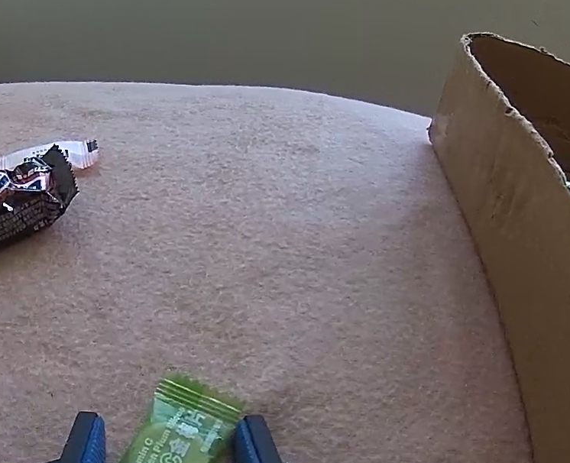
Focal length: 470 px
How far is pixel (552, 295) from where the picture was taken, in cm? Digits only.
12.3
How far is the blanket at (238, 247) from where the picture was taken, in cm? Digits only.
16.5
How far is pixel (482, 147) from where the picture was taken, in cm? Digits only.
16.9
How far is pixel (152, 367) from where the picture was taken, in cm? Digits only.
12.8
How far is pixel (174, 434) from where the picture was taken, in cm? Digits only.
11.0
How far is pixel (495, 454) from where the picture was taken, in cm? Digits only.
12.4
